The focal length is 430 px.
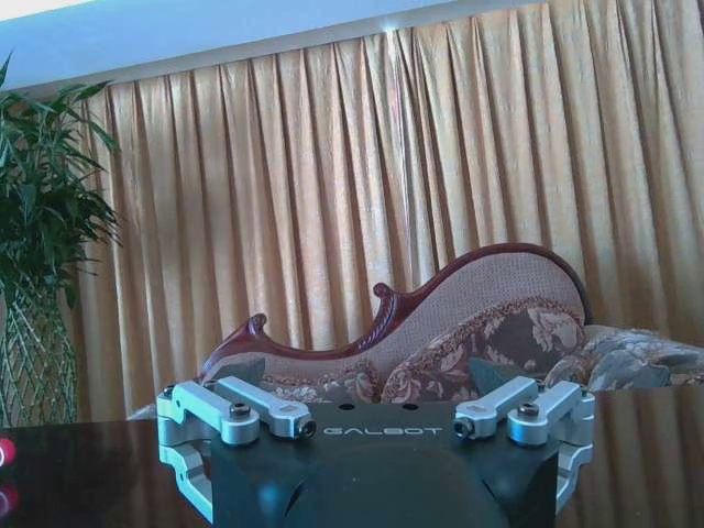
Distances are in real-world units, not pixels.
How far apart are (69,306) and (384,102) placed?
6.406ft

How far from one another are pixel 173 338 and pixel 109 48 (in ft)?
5.185

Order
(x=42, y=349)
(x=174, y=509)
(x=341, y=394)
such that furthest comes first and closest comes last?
(x=42, y=349)
(x=341, y=394)
(x=174, y=509)

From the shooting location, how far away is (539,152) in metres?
2.294

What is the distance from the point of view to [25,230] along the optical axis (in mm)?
1838

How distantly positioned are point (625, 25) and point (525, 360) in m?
1.955

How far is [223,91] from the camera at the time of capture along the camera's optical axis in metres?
2.523

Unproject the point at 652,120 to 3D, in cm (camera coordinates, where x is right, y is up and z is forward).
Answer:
(158.0, 76.1, 220.8)

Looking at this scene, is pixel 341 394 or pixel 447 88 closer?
pixel 341 394

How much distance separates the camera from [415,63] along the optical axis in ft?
7.810

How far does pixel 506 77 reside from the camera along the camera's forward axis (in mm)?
2319

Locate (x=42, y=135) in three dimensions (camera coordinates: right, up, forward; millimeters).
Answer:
(-1416, 611, 1978)

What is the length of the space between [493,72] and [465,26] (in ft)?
0.978

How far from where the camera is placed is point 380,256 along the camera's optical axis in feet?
7.667

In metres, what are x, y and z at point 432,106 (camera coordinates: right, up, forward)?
(0.471, 0.890, 2.369)

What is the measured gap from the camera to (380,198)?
7.691 ft

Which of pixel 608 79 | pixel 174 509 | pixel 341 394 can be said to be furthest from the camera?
pixel 608 79

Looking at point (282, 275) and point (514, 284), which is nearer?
point (514, 284)

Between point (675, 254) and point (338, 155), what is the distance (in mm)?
1828

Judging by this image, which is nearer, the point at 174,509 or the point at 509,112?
the point at 174,509

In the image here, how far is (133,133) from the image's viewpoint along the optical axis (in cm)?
259.1

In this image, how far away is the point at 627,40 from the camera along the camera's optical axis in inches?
87.50

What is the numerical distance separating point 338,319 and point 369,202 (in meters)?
0.666
